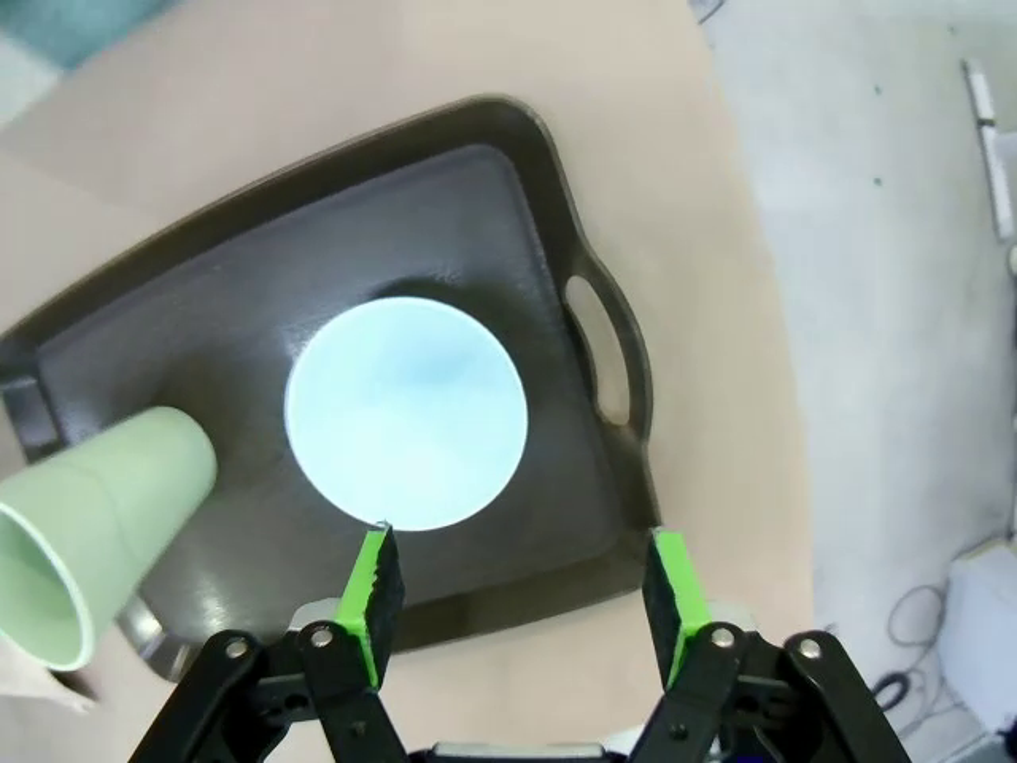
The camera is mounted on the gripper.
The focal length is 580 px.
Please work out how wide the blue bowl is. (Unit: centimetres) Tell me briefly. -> Something like 11.6cm.
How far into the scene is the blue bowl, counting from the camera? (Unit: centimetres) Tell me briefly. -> About 27.3cm from the camera.
